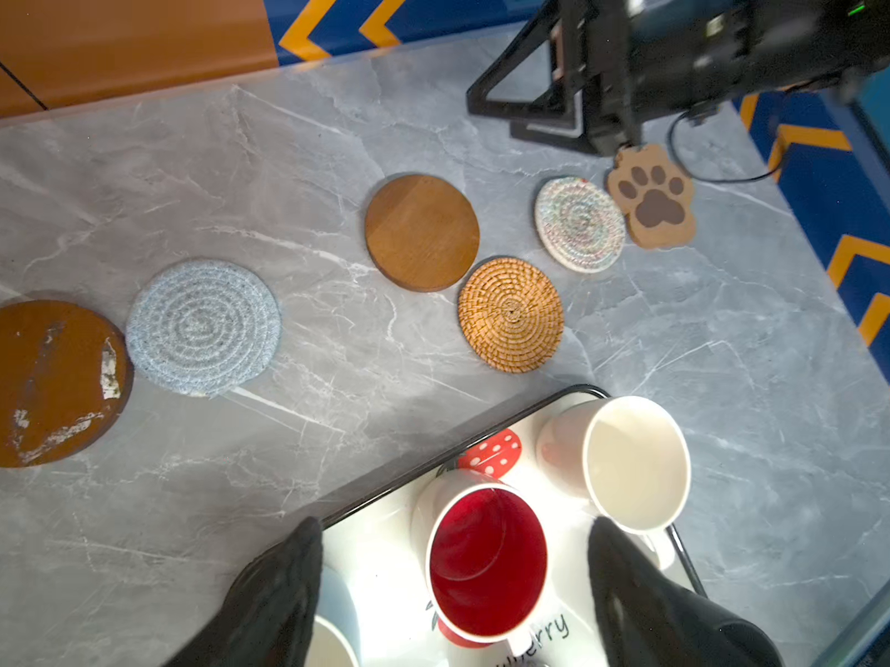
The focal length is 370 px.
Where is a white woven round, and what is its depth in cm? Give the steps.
Position in the image: (578, 224)
Opposite edges: (541, 186), (615, 261)
Size in pixels = sqrt((615 - 541)**2 + (261 - 186)**2) = 105 px
Physical size ~ 11.0 cm
Distance = focal length * physical size / size in pixels = 370 * 11.0 / 105 = 38.8 cm
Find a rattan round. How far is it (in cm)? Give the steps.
Position in the image: (509, 315)
Opposite edges: (479, 266), (544, 364)
Size in pixels = sqrt((544 - 479)**2 + (364 - 266)**2) = 118 px
Physical size ~ 10.9 cm
Distance = focal length * physical size / size in pixels = 370 * 10.9 / 118 = 34.2 cm
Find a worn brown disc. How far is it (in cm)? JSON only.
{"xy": [31, 380], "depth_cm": 26.2}
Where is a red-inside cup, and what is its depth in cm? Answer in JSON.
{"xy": [485, 570], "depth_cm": 29.9}
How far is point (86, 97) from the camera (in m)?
0.337
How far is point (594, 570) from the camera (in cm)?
9.4
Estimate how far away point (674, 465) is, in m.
0.264
